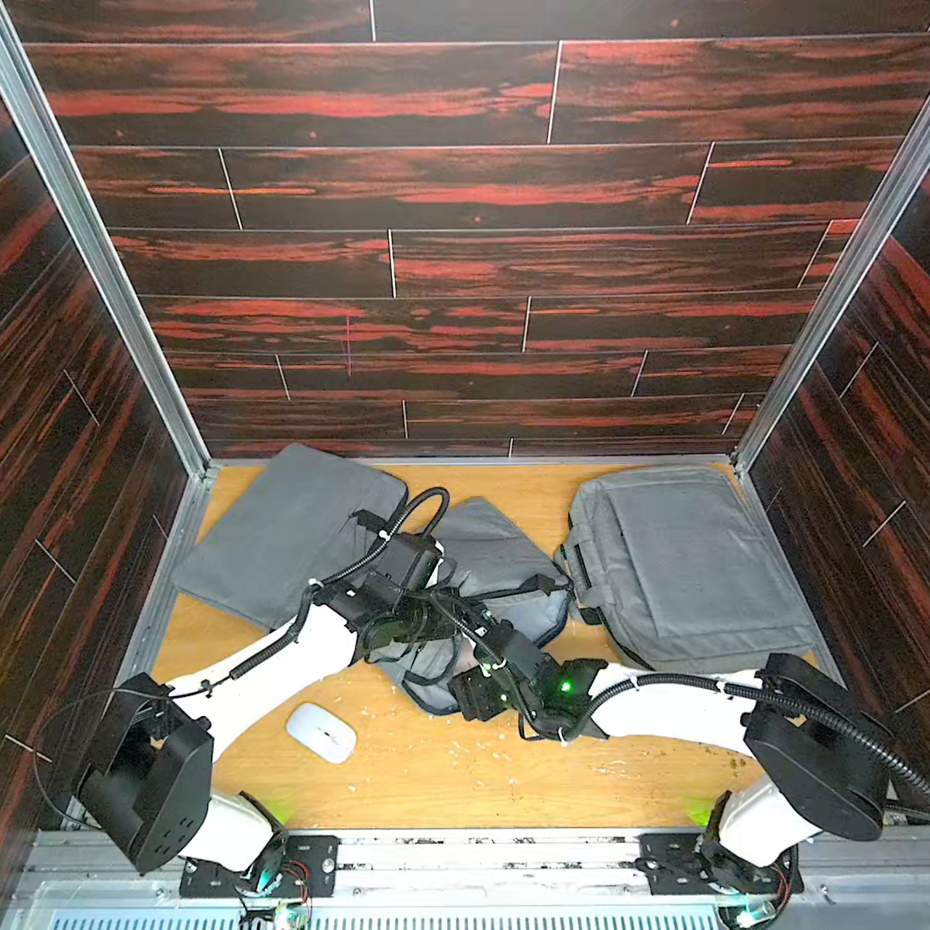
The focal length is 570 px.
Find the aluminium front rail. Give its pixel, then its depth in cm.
(581, 867), 76.1 cm
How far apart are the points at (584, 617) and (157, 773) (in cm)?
71.5
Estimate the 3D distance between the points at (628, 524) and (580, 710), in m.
0.51
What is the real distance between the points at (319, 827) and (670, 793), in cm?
49.9
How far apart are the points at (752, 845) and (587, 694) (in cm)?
23.7
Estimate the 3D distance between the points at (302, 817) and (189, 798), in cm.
42.2
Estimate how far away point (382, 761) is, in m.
0.84
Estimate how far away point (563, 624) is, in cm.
96.5
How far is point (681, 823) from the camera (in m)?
0.79
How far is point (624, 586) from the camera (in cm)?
95.9
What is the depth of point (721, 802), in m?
0.68
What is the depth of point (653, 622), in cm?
90.5
